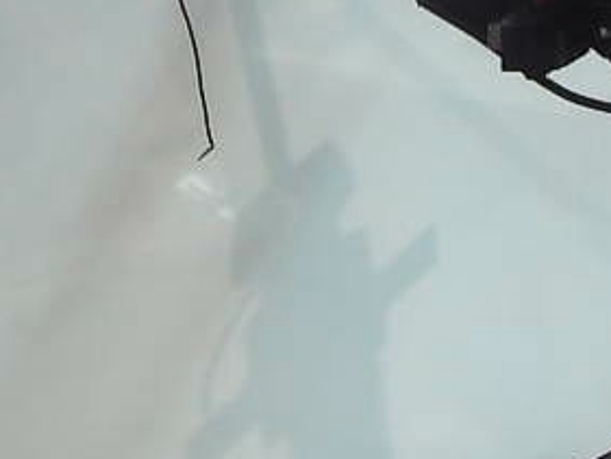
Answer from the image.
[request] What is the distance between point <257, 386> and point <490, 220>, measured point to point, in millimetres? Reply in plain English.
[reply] approx 205 millimetres
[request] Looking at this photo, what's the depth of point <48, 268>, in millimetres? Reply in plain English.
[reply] Depth: 557 millimetres.
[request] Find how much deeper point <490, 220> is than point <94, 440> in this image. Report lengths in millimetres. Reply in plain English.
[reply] By about 111 millimetres.
